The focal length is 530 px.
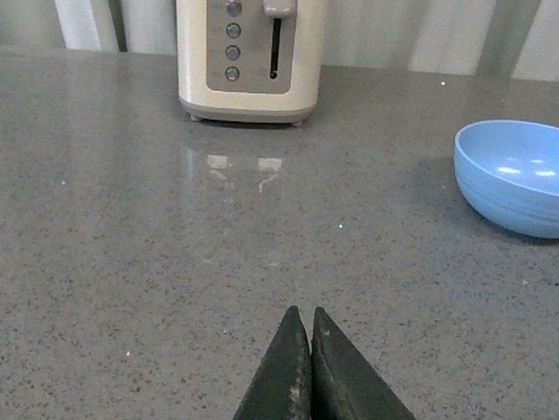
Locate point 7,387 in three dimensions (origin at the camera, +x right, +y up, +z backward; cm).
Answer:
(-14.1, -9.2, -26.2)

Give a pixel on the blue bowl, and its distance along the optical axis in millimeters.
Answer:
(546, 174), 474 millimeters

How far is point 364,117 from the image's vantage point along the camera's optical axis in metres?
0.625

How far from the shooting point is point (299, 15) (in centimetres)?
49.6

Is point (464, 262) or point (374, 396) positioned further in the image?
point (464, 262)

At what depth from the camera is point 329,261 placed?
0.380m

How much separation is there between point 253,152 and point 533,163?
257 millimetres

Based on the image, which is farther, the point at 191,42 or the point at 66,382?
the point at 191,42

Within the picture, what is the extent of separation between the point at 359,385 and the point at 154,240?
0.325 m

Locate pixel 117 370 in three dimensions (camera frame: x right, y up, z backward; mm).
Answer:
(-88, -87, -278)

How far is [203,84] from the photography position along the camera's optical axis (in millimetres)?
532

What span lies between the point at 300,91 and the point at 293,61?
0.111ft

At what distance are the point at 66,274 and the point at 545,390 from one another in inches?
11.72

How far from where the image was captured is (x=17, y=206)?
0.410m

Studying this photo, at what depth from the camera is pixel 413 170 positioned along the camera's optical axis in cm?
51.1

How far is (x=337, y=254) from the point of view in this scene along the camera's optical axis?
1.269 ft

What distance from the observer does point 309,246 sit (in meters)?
0.393
